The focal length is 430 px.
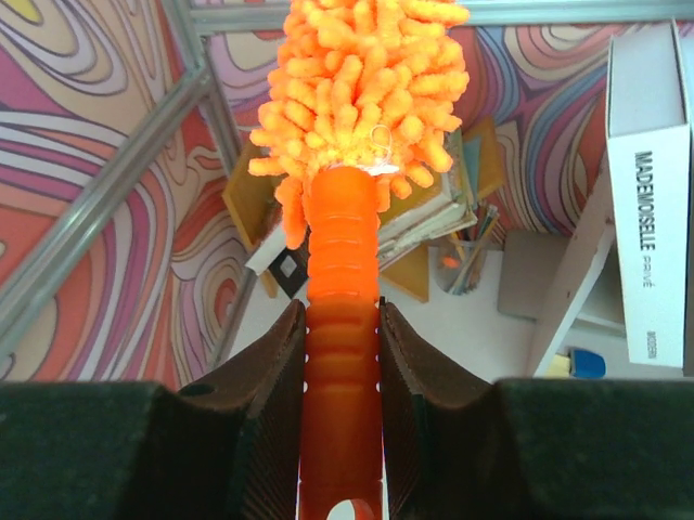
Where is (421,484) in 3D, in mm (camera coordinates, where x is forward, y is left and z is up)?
(68, -12, -36)

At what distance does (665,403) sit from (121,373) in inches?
25.59

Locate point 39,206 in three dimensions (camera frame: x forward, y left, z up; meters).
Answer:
(0.432, 0.315, 0.054)

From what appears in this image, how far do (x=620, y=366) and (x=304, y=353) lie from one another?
2.384 feet

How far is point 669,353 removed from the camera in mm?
392

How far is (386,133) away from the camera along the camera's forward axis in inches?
5.86

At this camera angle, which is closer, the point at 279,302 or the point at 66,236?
the point at 66,236

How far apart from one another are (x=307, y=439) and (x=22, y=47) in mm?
480

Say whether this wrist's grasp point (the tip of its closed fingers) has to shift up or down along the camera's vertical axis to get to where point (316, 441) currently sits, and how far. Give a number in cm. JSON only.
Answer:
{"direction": "down", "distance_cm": 3.3}

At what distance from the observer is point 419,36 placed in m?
0.159

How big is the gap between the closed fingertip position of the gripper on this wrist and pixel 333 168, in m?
0.050

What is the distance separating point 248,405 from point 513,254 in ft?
2.747

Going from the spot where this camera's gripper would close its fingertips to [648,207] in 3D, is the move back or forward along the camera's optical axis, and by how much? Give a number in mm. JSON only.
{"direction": "forward", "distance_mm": 146}

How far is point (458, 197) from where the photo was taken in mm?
551

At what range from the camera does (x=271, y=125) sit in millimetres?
156

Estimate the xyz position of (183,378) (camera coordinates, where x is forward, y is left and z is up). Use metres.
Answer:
(0.730, 0.281, -0.205)

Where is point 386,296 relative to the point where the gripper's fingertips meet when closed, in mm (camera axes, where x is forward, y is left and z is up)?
(658, -76, -52)

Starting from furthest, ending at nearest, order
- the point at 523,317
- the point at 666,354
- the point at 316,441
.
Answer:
the point at 523,317, the point at 666,354, the point at 316,441

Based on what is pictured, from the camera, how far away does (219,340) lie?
0.833 metres

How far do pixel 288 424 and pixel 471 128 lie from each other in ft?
2.306

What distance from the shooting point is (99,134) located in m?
0.502

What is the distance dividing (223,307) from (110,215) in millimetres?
399

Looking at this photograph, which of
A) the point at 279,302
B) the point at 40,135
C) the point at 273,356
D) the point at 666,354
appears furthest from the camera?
the point at 279,302

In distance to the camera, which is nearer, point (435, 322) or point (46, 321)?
point (46, 321)

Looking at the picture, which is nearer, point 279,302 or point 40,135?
point 40,135

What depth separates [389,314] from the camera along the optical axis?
126mm

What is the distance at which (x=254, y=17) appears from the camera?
617 mm
